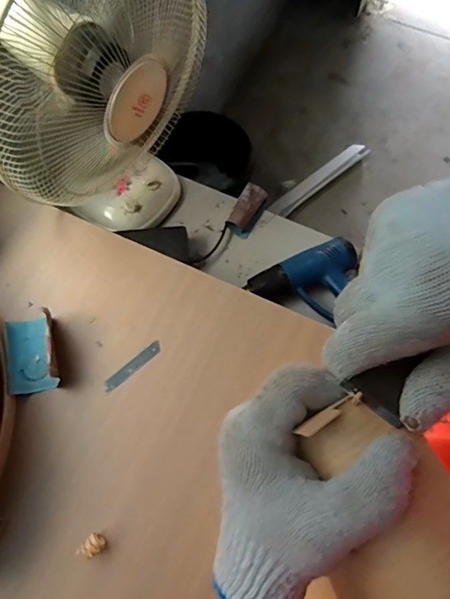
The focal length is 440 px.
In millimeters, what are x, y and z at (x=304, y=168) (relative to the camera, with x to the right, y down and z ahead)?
(337, -556, 1837)

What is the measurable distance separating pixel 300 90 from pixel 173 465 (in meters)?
1.79

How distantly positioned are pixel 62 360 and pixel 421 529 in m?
0.55

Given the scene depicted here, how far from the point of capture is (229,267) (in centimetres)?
92.6

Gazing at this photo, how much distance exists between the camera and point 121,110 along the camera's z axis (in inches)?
24.97

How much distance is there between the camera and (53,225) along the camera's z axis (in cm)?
73.1

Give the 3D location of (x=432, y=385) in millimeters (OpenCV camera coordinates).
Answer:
(99, 41, 208)

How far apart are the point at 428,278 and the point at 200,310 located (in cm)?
51.4

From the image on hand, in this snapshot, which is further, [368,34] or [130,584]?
[368,34]

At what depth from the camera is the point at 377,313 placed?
19.7cm

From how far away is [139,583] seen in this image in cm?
55.8

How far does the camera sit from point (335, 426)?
229 millimetres

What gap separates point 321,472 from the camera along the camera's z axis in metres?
0.23

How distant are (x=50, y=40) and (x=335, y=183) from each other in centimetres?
129.3

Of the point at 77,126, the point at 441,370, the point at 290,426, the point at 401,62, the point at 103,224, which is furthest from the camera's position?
the point at 401,62

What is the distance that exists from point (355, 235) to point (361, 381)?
151.1 cm

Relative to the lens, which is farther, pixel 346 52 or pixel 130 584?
pixel 346 52

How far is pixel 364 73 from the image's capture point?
2.00 metres

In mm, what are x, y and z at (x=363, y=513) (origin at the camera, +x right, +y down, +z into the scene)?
(62, 97, 196)

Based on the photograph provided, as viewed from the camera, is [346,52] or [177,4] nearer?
[177,4]

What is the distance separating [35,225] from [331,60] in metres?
1.77

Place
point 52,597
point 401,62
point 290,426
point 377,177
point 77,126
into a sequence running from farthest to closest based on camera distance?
1. point 401,62
2. point 377,177
3. point 77,126
4. point 52,597
5. point 290,426

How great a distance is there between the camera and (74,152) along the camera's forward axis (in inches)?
27.81
